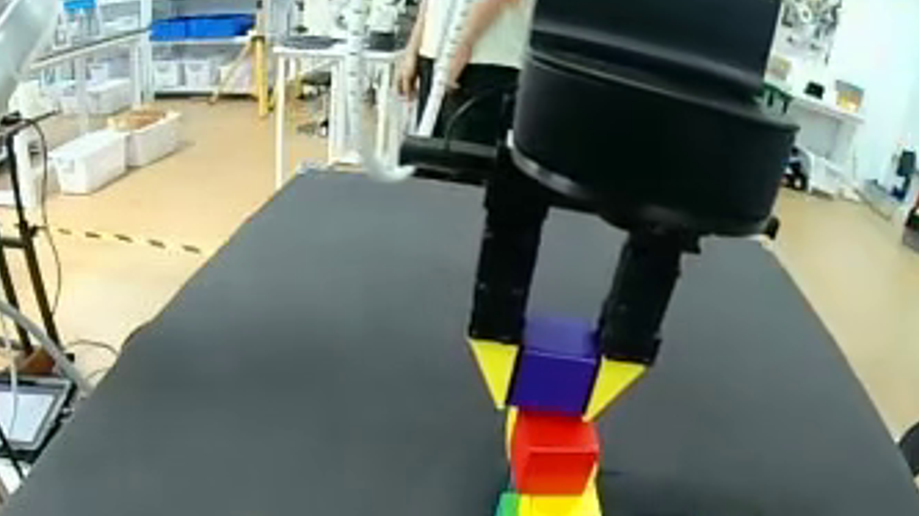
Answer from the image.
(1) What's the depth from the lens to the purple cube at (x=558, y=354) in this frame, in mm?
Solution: About 228mm.
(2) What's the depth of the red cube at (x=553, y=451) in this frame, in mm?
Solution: About 233mm.
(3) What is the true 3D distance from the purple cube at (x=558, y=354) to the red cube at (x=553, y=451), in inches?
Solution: About 1.6in.
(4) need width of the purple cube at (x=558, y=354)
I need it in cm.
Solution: About 3.1cm.
